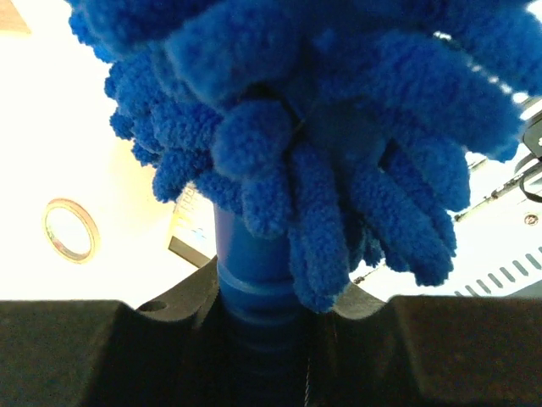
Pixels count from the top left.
**Question:** What's the camera depth reading for the spot at [384, 161]?
Options: 3.8 inches | 5.4 inches | 1.9 inches | 2.7 inches
**Answer:** 2.7 inches

**Question:** Do you think the spot at [89, 126] or the spot at [84, 253] is closer to the camera?
Options: the spot at [89, 126] | the spot at [84, 253]
**Answer:** the spot at [89, 126]

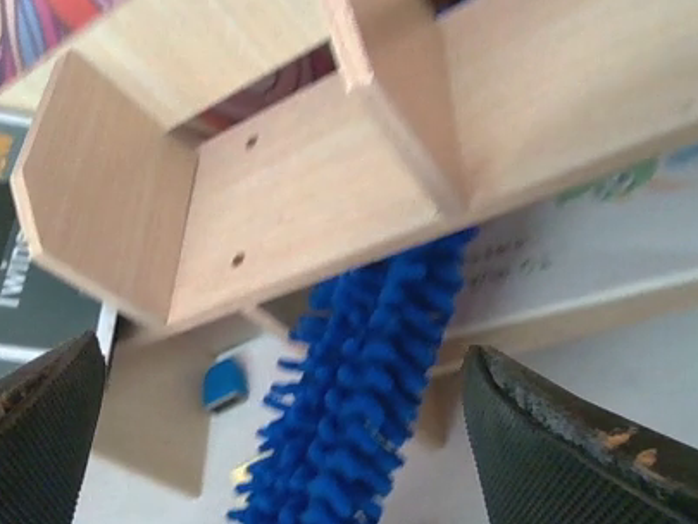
**Question:** What's the camera depth reading for the spot at [64, 221]?
Options: 6.7 inches | 27.7 inches | 56.2 inches | 13.7 inches
**Answer:** 13.7 inches

**Question:** Do you think the spot at [331, 321] or the spot at [588, 142] is closer to the camera?
Options: the spot at [331, 321] | the spot at [588, 142]
**Answer:** the spot at [588, 142]

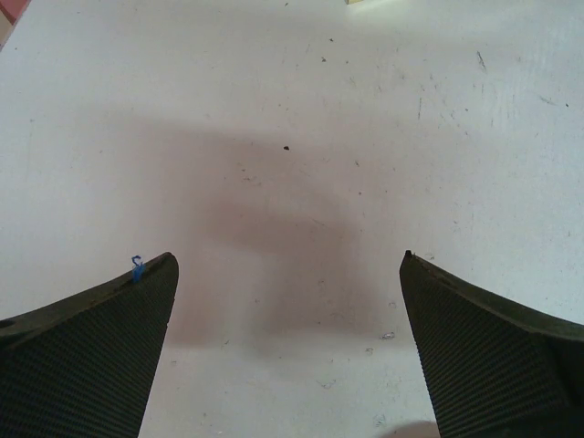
**Question:** What's the camera depth reading for the spot at [416, 66]?
Options: 16.8 inches | 31.5 inches | 8.9 inches
**Answer:** 8.9 inches

**Question:** Do you think the spot at [214, 97] or the spot at [379, 314] is closer to the camera?
Options: the spot at [379, 314] | the spot at [214, 97]
**Answer:** the spot at [379, 314]

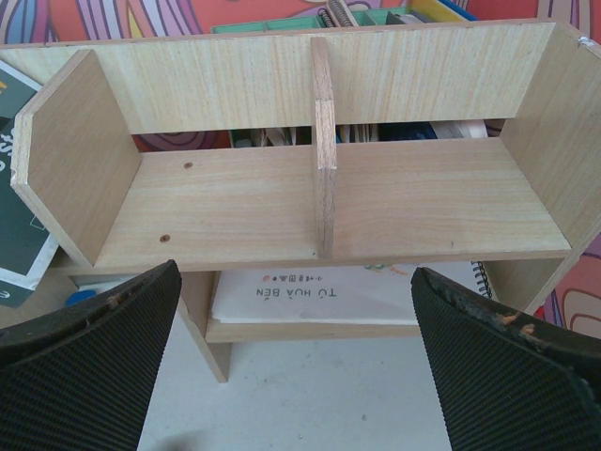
**Question:** What's the camera depth reading for the spot at [483, 334]?
Options: 3.7 inches | 7.8 inches | 16.4 inches | 34.6 inches
**Answer:** 3.7 inches

**Question:** Do you think the spot at [162, 217] or the spot at [440, 137] is closer to the camera?
Options: the spot at [162, 217] | the spot at [440, 137]
**Answer:** the spot at [162, 217]

